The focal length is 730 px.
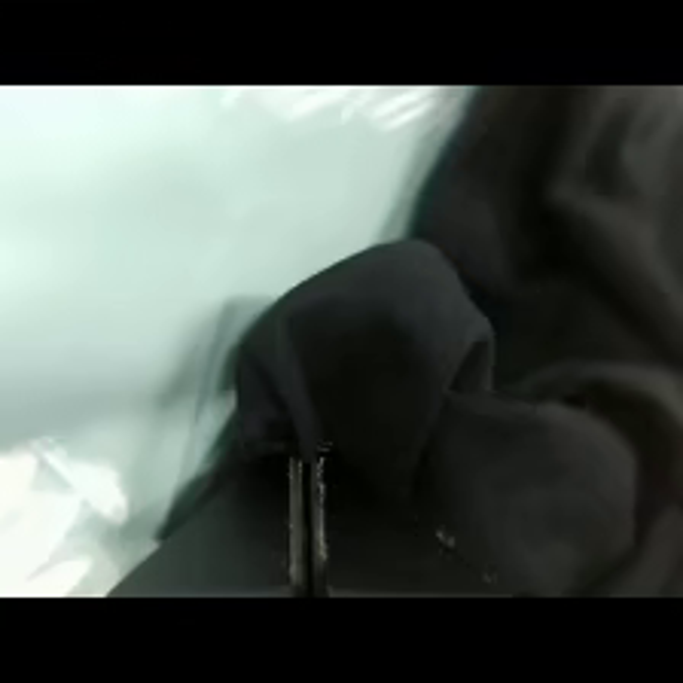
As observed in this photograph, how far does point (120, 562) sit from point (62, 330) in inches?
2.70

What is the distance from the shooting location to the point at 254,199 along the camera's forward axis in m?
0.146

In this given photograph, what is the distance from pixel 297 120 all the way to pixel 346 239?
39 millimetres

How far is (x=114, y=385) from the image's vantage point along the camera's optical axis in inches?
5.55

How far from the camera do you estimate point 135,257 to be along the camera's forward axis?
0.425 feet

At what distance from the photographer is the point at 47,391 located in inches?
5.08

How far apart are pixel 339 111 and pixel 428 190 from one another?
5.2 cm

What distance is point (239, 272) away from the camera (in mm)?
153

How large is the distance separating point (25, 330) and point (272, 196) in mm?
56

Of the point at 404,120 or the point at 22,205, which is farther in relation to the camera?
the point at 404,120

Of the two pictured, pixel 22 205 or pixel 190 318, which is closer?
pixel 22 205

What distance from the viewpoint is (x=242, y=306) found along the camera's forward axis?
0.159 meters

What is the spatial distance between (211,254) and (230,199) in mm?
11

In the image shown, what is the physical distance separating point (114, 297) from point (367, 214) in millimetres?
73

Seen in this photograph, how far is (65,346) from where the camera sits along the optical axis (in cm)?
12.7

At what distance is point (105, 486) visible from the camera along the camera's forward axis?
0.502 ft

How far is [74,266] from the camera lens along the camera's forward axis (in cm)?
12.1

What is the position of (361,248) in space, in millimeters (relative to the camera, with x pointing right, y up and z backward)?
(11, 26, -184)

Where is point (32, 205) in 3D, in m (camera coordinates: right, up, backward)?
(-0.043, 0.022, -0.109)

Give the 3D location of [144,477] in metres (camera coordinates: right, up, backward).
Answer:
(-0.038, -0.027, -0.162)

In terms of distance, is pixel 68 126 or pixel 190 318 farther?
pixel 190 318
